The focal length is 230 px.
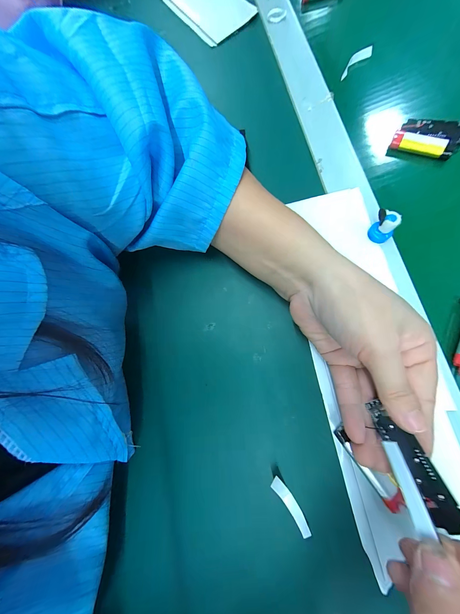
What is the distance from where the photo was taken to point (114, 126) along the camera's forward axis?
0.476 ft

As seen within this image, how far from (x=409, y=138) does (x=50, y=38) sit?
0.303 metres

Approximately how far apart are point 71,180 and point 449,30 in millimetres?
1031

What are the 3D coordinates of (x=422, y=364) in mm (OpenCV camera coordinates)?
(118, 35, 139)

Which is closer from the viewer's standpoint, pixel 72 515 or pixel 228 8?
pixel 72 515

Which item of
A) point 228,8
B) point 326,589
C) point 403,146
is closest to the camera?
point 326,589

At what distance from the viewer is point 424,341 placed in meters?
0.136

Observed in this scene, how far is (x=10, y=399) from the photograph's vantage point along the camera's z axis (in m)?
0.121

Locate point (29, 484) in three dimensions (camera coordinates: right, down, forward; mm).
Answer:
(-118, 104, 135)

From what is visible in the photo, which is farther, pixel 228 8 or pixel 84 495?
pixel 228 8

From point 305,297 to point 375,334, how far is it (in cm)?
4.8

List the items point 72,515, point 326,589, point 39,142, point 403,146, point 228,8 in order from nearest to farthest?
1. point 39,142
2. point 72,515
3. point 326,589
4. point 403,146
5. point 228,8

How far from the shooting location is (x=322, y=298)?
0.472 feet

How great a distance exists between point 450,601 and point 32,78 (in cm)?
31.5

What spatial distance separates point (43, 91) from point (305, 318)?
0.208 m

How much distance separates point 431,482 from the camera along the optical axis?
5.02 inches

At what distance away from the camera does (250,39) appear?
293 millimetres

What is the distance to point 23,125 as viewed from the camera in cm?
12.2

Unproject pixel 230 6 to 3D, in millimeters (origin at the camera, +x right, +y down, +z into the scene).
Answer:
(3, -471, 367)

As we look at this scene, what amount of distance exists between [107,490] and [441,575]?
19.3 centimetres

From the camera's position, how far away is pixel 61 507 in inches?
5.64

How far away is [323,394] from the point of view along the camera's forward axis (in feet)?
0.609

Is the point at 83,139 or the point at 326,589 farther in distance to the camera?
the point at 326,589
